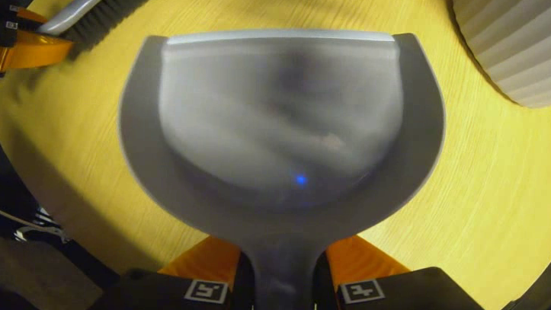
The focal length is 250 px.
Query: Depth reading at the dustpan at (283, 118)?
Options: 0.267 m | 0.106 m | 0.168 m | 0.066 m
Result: 0.168 m
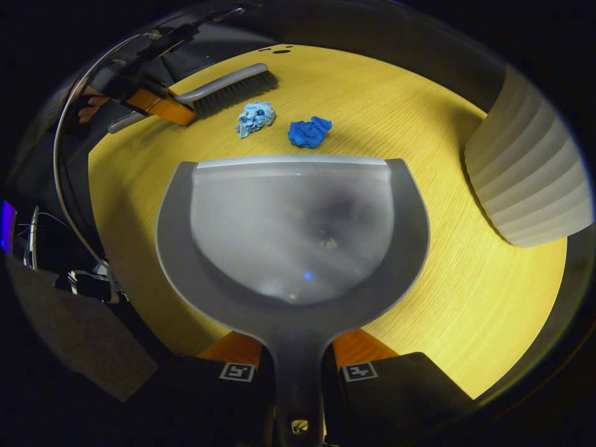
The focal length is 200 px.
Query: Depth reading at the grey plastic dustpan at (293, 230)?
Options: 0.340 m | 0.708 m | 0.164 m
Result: 0.164 m
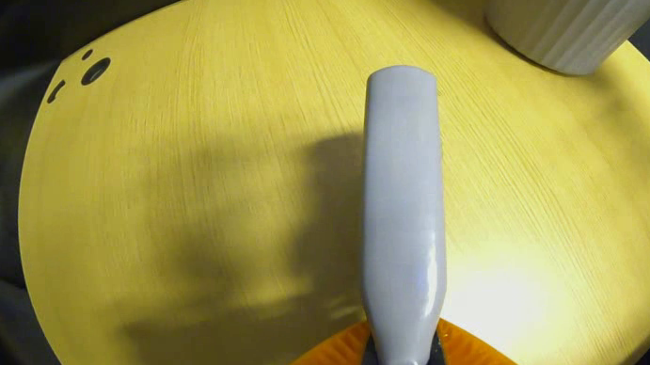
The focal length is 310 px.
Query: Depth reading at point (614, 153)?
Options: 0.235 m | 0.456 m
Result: 0.235 m
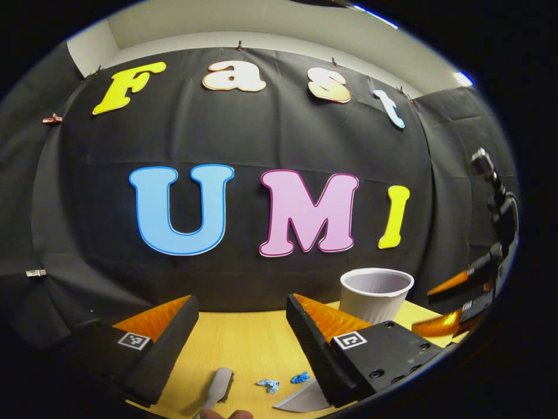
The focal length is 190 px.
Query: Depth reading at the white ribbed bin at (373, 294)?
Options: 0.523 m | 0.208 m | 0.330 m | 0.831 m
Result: 0.330 m
